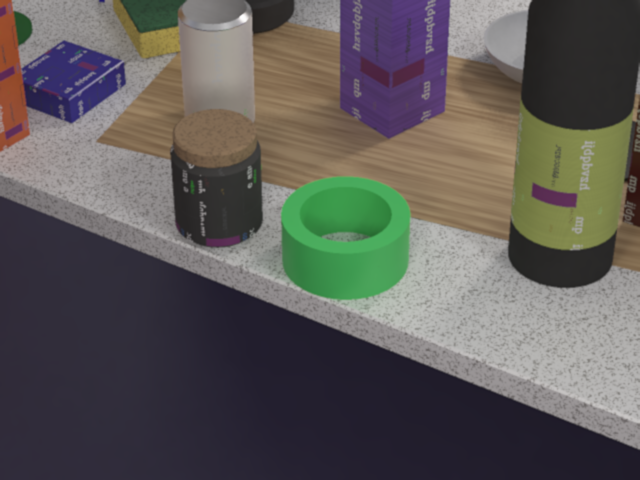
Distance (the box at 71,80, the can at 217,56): 0.17 m
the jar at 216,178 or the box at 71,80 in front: the jar
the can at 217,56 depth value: 1.44 m
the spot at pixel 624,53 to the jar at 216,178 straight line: 0.34 m
